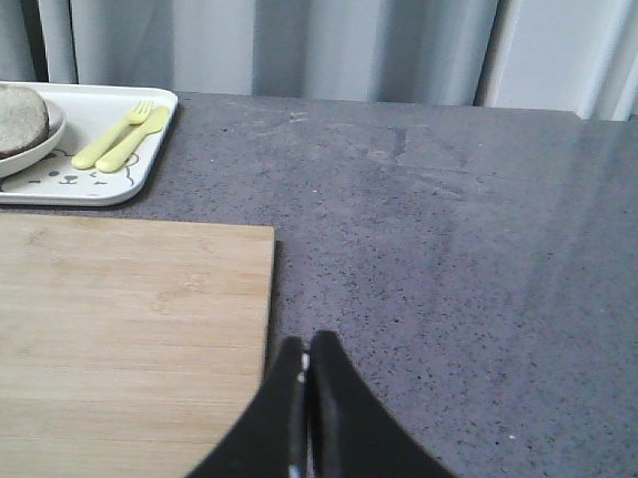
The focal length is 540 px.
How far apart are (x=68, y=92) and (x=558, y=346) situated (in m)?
0.599

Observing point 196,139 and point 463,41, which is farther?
point 463,41

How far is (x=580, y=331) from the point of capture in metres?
0.385

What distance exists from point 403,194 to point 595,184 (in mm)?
209

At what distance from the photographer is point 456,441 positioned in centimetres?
30.3

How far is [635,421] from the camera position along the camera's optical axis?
32.4cm

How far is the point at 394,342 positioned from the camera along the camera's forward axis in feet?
1.186

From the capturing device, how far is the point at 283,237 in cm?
45.1

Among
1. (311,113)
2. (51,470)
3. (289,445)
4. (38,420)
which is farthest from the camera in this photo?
(311,113)

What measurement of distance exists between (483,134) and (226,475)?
0.649m

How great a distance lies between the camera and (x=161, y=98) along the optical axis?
2.157 ft

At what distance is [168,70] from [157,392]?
1.788ft

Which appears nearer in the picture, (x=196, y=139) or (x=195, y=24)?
(x=196, y=139)

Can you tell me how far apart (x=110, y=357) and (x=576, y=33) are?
2.159ft

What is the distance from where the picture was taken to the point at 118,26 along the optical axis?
0.687 metres

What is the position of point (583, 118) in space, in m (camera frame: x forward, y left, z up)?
(0.731, -0.347, 0.159)

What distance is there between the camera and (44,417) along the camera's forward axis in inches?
10.89

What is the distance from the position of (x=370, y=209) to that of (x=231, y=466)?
439 mm

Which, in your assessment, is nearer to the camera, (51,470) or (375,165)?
(51,470)

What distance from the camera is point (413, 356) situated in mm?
352

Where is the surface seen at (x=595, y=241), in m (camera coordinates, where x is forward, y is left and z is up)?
(0.482, -0.238, -0.002)

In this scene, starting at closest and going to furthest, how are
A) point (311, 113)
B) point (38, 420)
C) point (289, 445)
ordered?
point (289, 445) → point (38, 420) → point (311, 113)

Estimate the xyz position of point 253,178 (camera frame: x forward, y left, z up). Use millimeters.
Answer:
(533, 64, 60)
